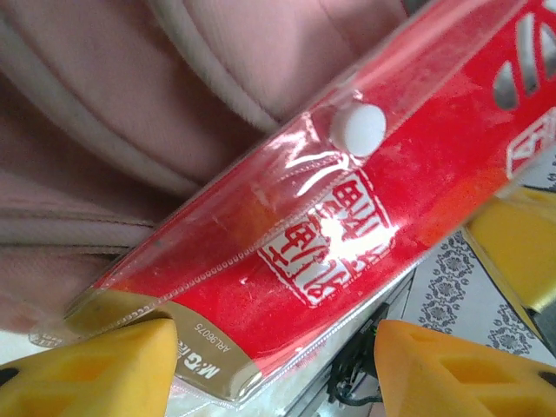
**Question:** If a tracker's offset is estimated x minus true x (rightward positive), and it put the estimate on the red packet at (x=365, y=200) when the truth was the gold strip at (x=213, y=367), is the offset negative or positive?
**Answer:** positive

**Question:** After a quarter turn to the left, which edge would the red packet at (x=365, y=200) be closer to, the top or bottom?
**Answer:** top

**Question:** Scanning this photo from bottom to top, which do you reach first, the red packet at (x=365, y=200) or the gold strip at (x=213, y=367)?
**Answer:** the gold strip

